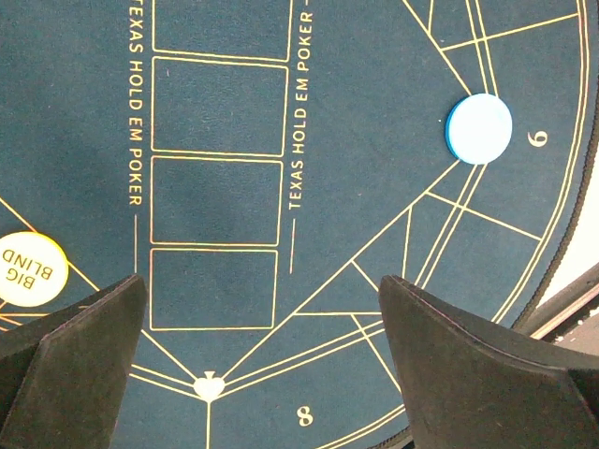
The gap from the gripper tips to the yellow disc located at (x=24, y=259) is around 19 cm.
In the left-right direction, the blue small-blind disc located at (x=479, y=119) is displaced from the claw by 15 cm to the right.
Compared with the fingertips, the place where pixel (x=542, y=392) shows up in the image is lower.
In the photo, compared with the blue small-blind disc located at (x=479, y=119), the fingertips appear lower.
